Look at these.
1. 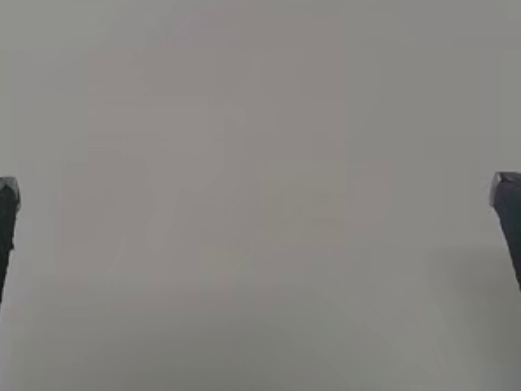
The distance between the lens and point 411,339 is 10.4 cm.
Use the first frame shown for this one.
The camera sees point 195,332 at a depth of 10.7 cm.
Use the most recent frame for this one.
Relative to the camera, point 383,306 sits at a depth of 11.0 cm.
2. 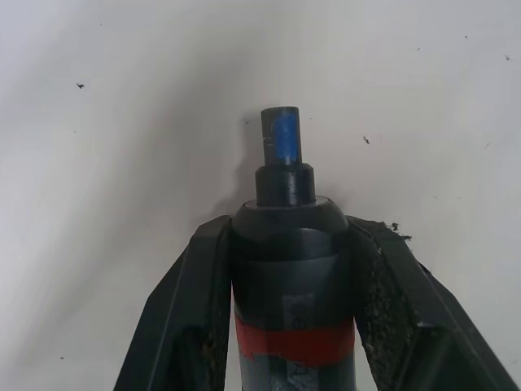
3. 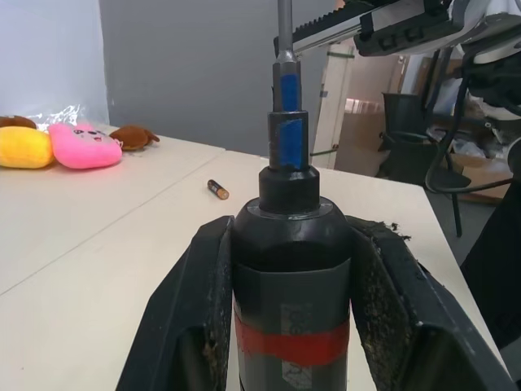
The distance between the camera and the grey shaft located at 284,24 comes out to 8.8 cm.
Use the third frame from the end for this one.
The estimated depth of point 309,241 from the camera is 12.4 cm.
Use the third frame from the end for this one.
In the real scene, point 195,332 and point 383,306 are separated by 2.9 cm, point to point.
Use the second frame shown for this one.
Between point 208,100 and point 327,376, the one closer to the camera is point 327,376.
